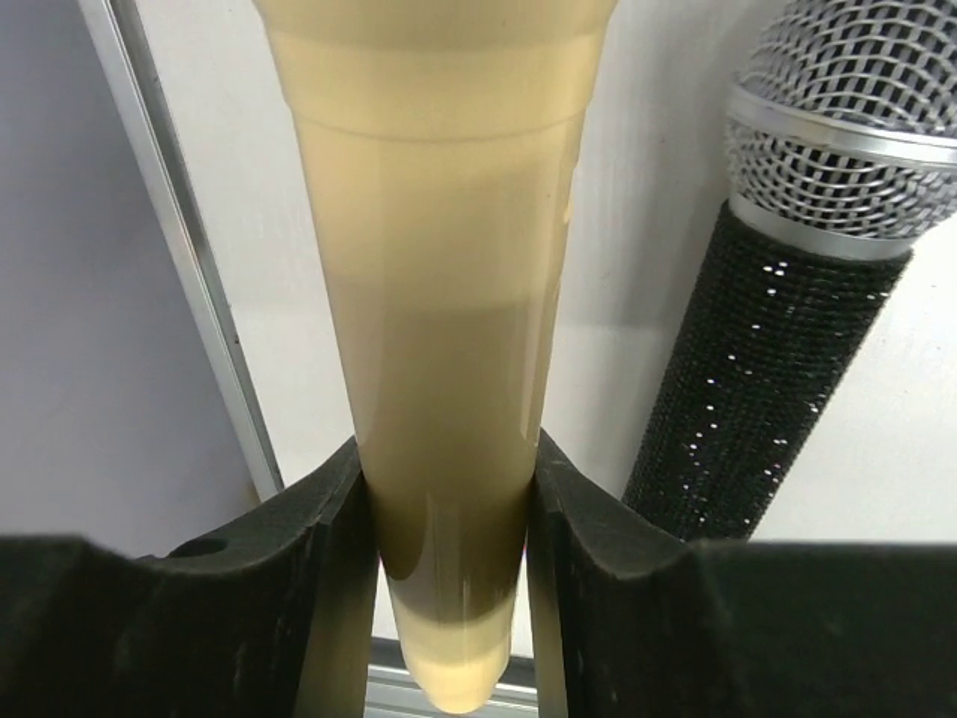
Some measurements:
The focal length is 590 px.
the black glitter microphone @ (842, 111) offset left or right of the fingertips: 65 millimeters to the right
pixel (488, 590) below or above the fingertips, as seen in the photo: below
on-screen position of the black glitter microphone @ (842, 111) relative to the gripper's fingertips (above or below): above
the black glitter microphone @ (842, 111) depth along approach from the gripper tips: 12 millimeters
